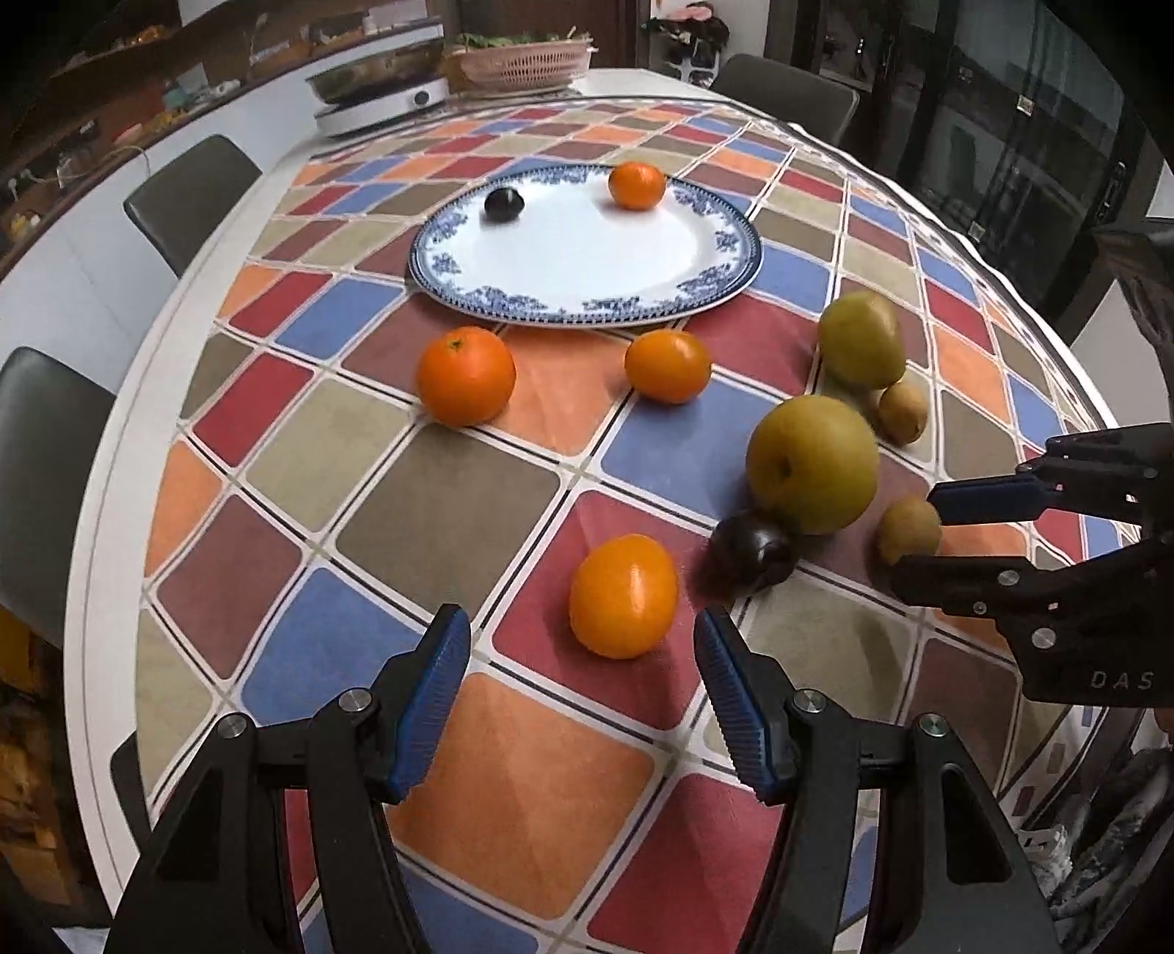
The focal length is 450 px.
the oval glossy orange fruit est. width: 3.1 cm.
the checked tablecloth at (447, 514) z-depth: 16.2 cm.
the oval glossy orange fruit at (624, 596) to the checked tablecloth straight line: 7.7 cm.
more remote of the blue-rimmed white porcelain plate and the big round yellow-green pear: The blue-rimmed white porcelain plate.
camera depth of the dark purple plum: 12.9 cm.
